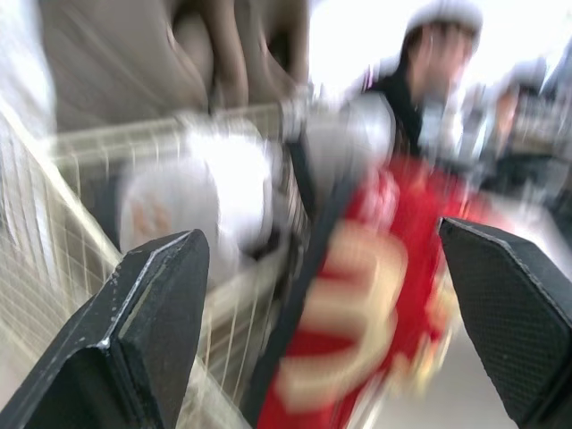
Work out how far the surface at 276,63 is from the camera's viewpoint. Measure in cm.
Maybe 22.3 cm.

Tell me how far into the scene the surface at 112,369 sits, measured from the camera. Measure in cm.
It's 5.6 cm away.

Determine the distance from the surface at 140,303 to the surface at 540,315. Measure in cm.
Roughly 6.9 cm in a straight line.

